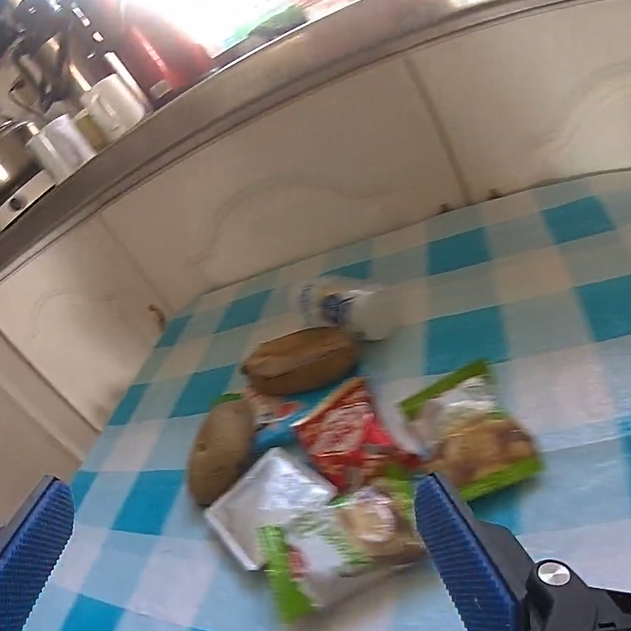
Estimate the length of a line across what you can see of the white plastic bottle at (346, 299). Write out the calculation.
Actual size ≈ 3.4 cm
Edge pixels: (340, 326), (352, 280)
Size in the image = √((352 - 340)² + (326 - 280)²) = 48 px
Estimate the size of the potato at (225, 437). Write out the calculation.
Actual size ≈ 7.6 cm
Edge pixels: (201, 505), (240, 399)
Size in the image = √((240 - 201)² + (505 - 399)²) = 113 px
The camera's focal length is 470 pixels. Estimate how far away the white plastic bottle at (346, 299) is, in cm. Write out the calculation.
Depth = focal length · actual size / size in the image = 470 · 3.4 / 48 = 33.3 cm
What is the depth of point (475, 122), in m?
0.34
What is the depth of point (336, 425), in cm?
26.1
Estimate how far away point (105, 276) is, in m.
0.62
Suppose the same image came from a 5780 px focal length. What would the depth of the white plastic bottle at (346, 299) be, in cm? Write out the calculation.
Depth = focal length · actual size / size in the image = 5780 · 3.4 / 48 = 409.4 cm
